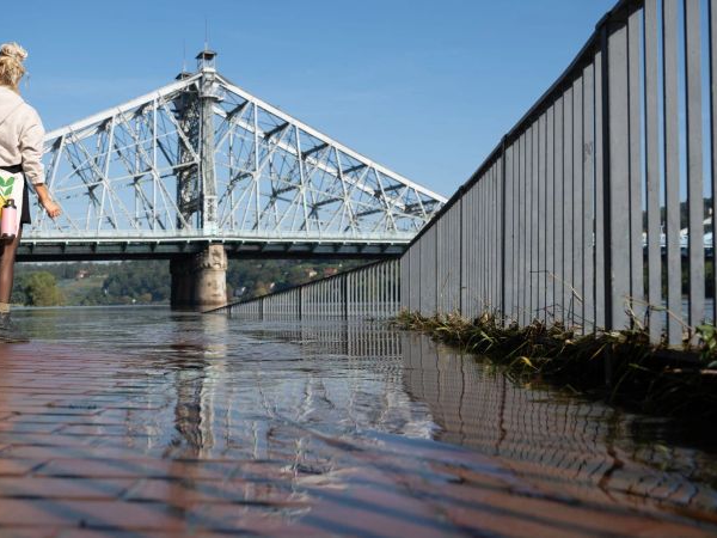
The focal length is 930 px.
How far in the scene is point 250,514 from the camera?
3.87 feet

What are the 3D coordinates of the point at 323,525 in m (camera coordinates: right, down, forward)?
(-0.04, 0.31, 1.14)

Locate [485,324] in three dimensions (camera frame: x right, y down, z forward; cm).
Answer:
(68, 30, 502)

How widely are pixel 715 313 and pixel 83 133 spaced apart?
63800mm

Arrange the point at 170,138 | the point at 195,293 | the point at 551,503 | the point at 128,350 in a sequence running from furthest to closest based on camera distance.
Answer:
the point at 170,138 → the point at 195,293 → the point at 128,350 → the point at 551,503

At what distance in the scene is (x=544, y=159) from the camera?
4.05 meters

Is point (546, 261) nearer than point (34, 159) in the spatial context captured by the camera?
Yes

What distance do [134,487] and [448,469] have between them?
492mm

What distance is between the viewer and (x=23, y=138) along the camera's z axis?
15.4 ft

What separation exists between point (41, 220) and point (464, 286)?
1985 inches

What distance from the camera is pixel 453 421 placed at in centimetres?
204

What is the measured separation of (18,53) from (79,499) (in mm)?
4104

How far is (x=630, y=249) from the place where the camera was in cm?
288

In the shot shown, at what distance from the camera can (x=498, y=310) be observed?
497 centimetres

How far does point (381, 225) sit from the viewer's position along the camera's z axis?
70109mm

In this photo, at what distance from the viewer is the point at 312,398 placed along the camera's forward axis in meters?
2.46

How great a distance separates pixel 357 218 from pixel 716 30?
222ft

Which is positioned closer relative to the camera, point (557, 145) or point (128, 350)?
point (557, 145)

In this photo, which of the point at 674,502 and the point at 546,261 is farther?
the point at 546,261

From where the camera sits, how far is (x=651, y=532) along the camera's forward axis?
110 centimetres

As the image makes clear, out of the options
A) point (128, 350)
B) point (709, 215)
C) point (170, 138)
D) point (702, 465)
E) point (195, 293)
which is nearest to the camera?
point (702, 465)

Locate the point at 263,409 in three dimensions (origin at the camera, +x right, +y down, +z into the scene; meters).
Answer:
(-0.23, 0.33, 2.21)

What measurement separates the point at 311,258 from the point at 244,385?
173ft
